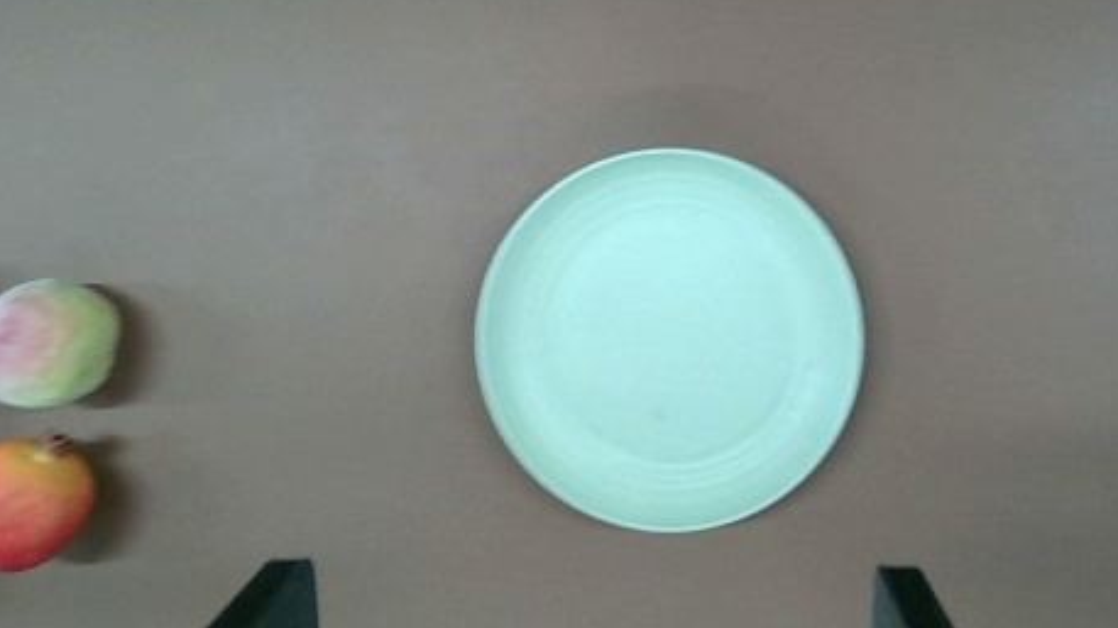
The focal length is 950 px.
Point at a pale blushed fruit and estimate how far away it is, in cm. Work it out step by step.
Position in the image: (42, 345)
Opposite edges: (29, 410), (55, 278)
Size in pixels = sqrt((55 - 29)^2 + (410 - 278)^2) = 135 px
Actual size: about 8.0 cm
Distance = focal length * actual size / size in pixels = 950 * 8.0 / 135 = 56.3 cm
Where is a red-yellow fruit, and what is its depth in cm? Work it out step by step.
Position in the image: (15, 502)
Opposite edges: (13, 441), (13, 570)
Size in pixels = 570 - 441 = 129 px
Actual size: about 7.7 cm
Distance = focal length * actual size / size in pixels = 950 * 7.7 / 129 = 56.7 cm
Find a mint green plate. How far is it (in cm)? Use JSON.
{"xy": [669, 340], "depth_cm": 57.9}
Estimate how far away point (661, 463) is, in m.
0.571
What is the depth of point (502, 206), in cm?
59.6
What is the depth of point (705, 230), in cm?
57.9
